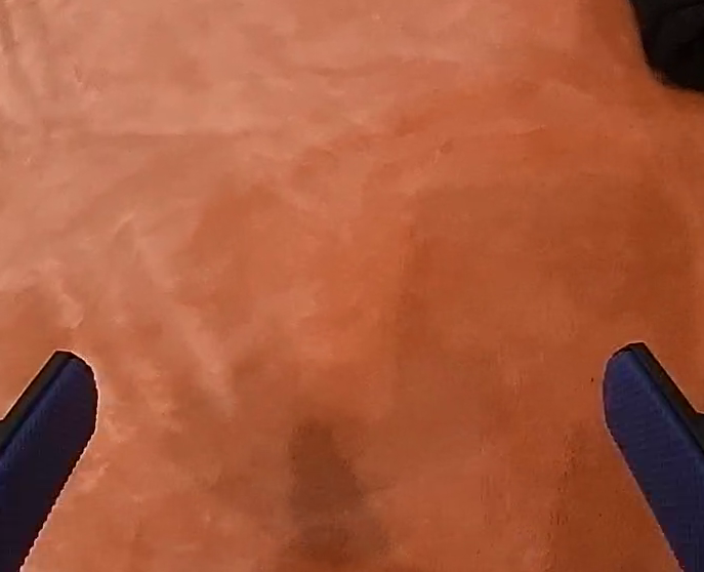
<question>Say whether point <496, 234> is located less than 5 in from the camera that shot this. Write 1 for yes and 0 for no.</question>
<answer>0</answer>
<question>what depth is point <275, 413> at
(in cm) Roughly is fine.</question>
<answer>19 cm</answer>
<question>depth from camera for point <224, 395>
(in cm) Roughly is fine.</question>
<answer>19 cm</answer>
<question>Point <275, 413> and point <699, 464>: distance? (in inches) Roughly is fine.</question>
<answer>5 in</answer>
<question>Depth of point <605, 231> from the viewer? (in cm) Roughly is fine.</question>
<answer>20 cm</answer>
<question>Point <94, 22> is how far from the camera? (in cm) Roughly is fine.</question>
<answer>26 cm</answer>
